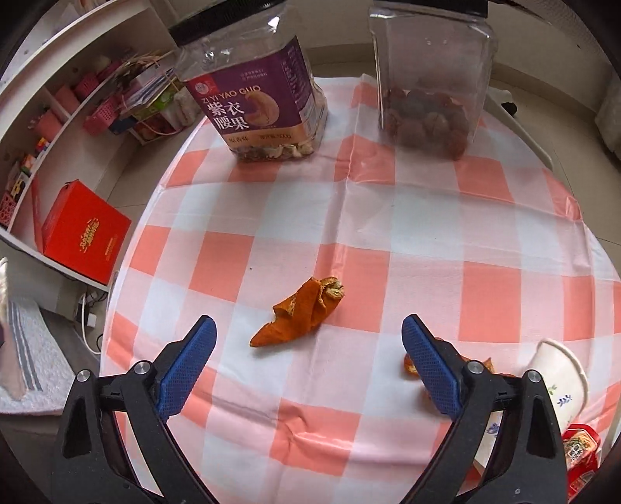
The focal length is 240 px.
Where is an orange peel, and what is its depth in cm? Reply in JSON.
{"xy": [299, 314], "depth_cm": 13.8}
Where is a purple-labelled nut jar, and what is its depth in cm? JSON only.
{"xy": [256, 89], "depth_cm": 14.2}
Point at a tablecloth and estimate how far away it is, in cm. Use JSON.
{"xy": [388, 233], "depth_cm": 16.7}
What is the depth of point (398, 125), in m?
0.183
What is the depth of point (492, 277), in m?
0.136
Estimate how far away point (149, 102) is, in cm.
62.0
